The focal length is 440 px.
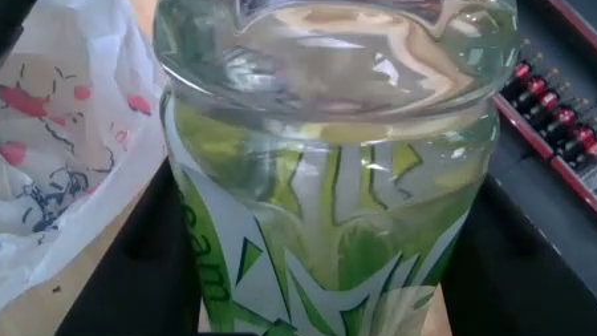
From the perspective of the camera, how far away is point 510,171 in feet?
6.29

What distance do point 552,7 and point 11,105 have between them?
5.935 feet

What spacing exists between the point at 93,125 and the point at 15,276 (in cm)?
19.6

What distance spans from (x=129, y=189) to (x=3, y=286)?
109mm

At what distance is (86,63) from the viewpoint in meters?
0.38

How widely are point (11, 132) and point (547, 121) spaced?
6.005 feet

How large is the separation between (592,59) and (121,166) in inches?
73.65

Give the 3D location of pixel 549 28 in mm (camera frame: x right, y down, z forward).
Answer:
(985, -547, 1699)

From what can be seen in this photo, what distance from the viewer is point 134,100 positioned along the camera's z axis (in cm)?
39.9

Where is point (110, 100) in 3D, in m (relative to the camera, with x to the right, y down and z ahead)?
(-0.176, -0.063, 0.397)

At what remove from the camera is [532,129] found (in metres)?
1.73

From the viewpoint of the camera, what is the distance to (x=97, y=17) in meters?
0.36

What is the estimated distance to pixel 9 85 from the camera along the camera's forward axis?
14.85 inches

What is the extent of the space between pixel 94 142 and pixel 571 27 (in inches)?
70.06

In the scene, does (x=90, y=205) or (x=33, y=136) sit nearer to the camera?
(x=90, y=205)

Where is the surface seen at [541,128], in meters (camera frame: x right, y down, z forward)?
(0.959, -0.158, 1.731)

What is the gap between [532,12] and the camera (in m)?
1.71

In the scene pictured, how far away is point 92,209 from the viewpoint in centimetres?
29.4

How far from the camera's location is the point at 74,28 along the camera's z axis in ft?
1.17
